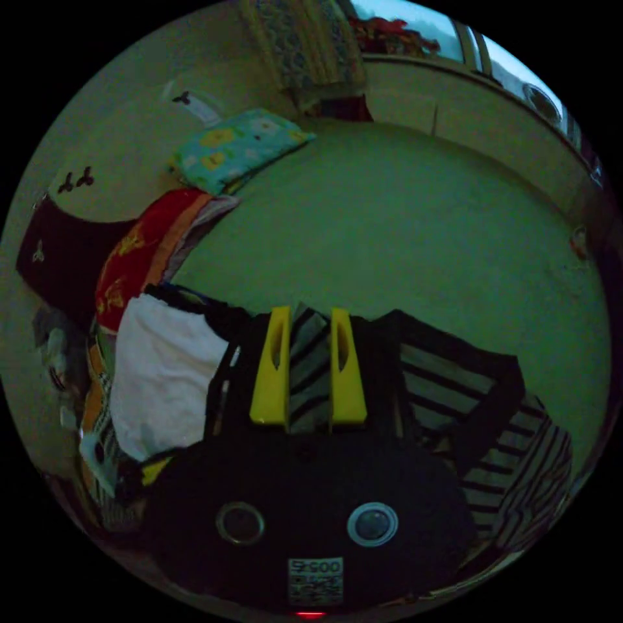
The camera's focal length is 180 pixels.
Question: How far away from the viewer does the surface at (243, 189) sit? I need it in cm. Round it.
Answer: About 52 cm.

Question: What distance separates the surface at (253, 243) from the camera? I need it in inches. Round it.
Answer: About 15 in.

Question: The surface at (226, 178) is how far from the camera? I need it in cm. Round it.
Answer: About 45 cm.

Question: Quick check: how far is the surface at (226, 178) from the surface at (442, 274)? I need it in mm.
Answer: About 662 mm.

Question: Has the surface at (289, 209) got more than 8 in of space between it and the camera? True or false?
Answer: True.

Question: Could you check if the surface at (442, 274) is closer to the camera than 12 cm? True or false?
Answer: False.

